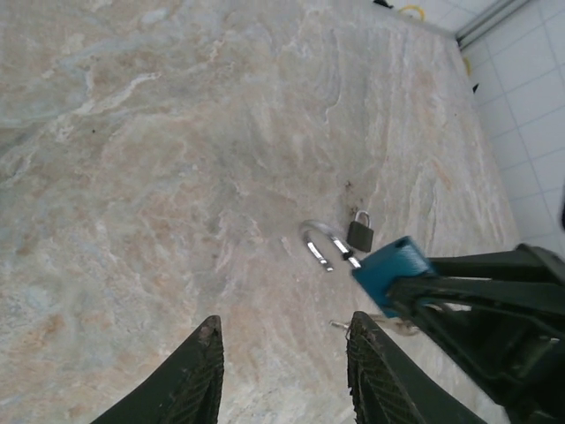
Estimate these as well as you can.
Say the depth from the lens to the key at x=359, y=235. ~40.8 cm
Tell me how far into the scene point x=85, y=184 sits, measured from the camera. ~28.6 cm
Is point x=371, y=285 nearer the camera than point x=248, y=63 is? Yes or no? yes
